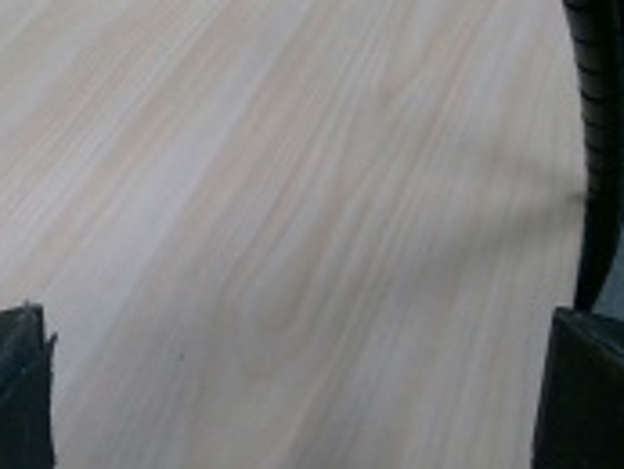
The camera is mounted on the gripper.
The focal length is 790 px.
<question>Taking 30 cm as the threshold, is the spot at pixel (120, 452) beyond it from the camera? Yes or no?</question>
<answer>no</answer>
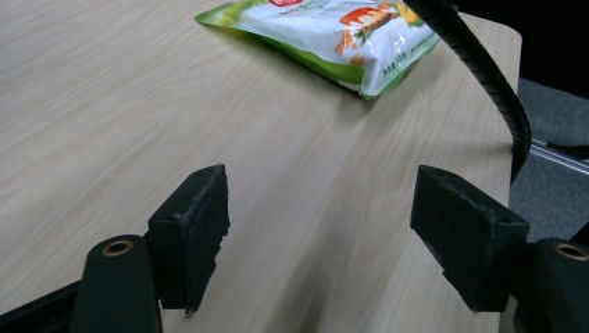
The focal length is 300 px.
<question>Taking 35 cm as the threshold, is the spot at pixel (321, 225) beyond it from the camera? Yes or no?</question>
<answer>no</answer>
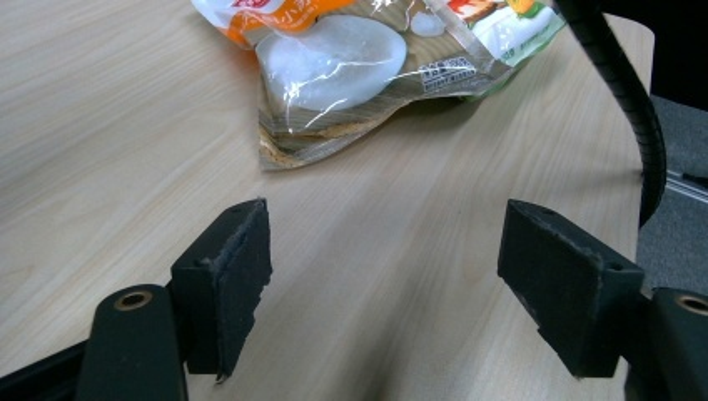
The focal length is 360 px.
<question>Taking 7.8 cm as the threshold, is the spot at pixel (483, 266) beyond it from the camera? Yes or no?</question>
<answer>yes</answer>
